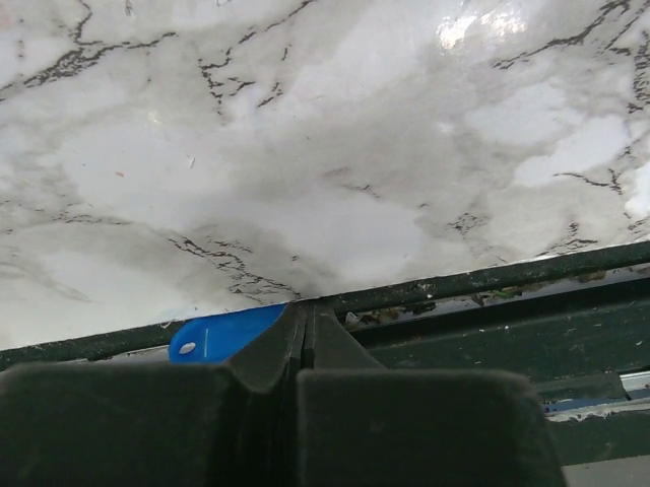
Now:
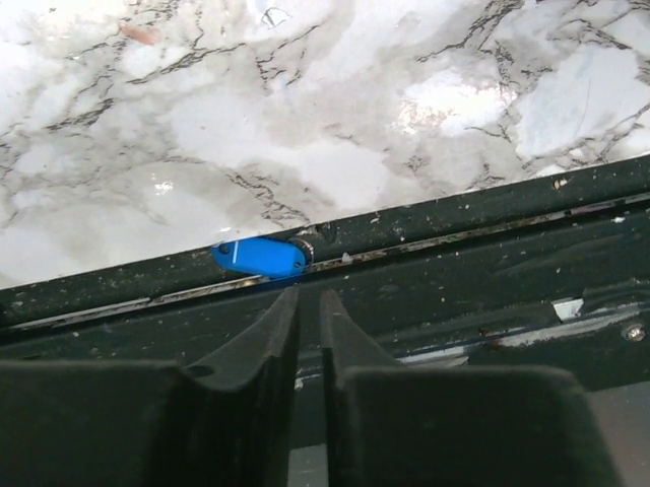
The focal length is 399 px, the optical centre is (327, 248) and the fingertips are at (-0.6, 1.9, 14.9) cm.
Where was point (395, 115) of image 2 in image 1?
[443, 155]
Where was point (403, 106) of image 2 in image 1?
[459, 141]
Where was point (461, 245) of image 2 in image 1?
[512, 315]
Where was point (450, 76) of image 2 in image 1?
[546, 94]
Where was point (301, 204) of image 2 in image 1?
[287, 276]
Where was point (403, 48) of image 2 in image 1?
[471, 44]
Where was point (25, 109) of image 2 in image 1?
out of view
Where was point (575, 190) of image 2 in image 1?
out of view
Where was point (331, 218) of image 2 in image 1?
[332, 292]
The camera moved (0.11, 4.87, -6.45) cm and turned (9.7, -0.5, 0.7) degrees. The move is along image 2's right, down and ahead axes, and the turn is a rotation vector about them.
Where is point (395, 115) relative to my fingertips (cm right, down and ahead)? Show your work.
Match in image 1: (443, 155)
Lens distortion: small
Corrected for the turn = (443, 155) rotated by (-9.7, 0.5, -0.7) degrees = (443, 223)
Shift in y = 223 - 115 = 108 px
Pixels from centre = 223 - 248 = -25 px
Depth = (focal length · move down - pixels from centre · move ahead) / shift = (399 · 4.87 - (-25) · (-6.45)) / 108 = (1943.13 - 161.25) / 108 = 1781.88 / 108 = 16.5 cm
Right of the camera = (x - centre x) · depth / focal length = (395 - 327) · 16.5 / 399 = 2.8 cm
Down from the camera = (y - centre y) · depth / focal length = (115 - 248) · 16.5 / 399 = -5.5 cm
From the fingertips = (right, down, depth) - fingertips = (2.8, -5.5, 16.5) - (-0.6, 1.9, 14.9) = (3.4, -7.4, 1.6) cm
Between the fingers? no
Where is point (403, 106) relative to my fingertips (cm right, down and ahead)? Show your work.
Match in image 1: (459, 141)
Lens distortion: small
Corrected for the turn = (459, 141) rotated by (-9.7, 0.5, -0.7) degrees = (458, 209)
Shift in y = 209 - 106 = 103 px
Pixels from centre = 209 - 248 = -39 px
Depth = (focal length · move down - pixels from centre · move ahead) / shift = (399 · 4.87 - (-39) · (-6.45)) / 103 = (1943.13 - 251.55) / 103 = 1691.58 / 103 = 16.4 cm
Right of the camera = (x - centre x) · depth / focal length = (403 - 327) · 16.4 / 399 = 3.1 cm
Down from the camera = (y - centre y) · depth / focal length = (106 - 248) · 16.4 / 399 = -5.8 cm
From the fingertips = (right, down, depth) - fingertips = (3.1, -5.8, 16.4) - (-0.6, 1.9, 14.9) = (3.7, -7.7, 1.5) cm
Between the fingers? no
